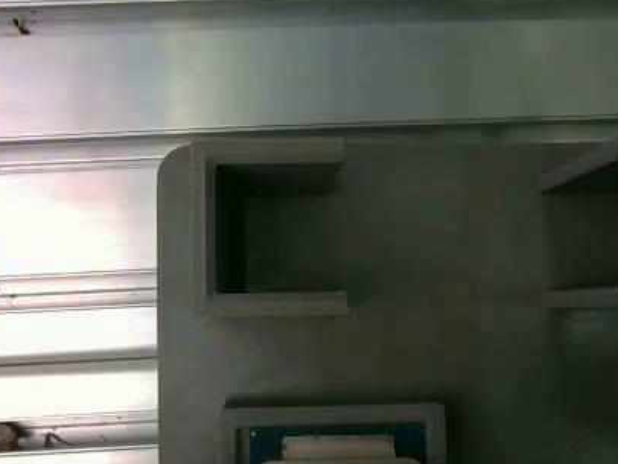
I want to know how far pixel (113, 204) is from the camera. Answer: 0.171 m.
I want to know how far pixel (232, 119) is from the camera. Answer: 0.176 m.
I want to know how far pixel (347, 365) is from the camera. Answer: 0.165 m.
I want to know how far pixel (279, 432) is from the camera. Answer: 0.150 m.
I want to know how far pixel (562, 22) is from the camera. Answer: 0.186 m.
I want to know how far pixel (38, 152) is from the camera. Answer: 0.174 m.
